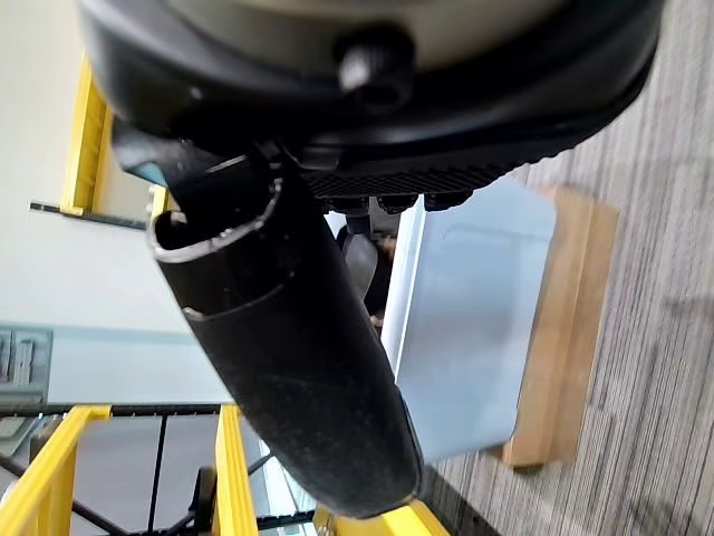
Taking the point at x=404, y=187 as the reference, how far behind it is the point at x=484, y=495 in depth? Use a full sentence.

The camera's distance to the point at x=484, y=495 is greater than its distance to the point at x=404, y=187 by 72.2 centimeters.

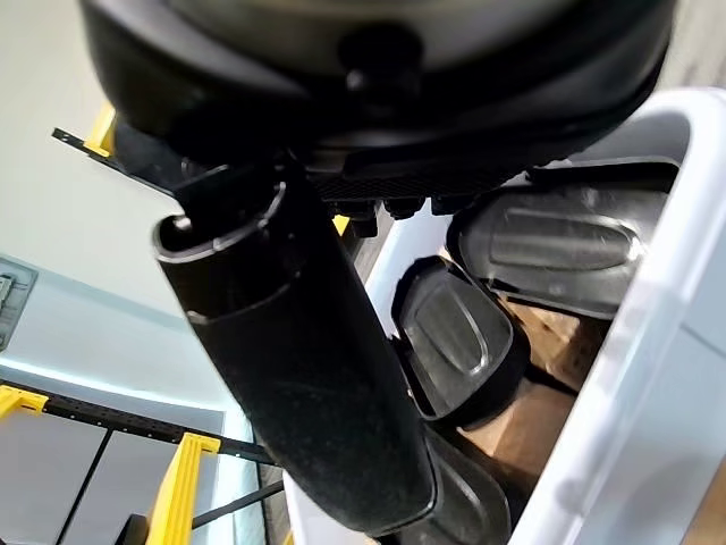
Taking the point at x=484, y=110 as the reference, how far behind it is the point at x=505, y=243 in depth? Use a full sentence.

The camera's distance to the point at x=505, y=243 is greater than its distance to the point at x=484, y=110 by 34.8 centimeters.

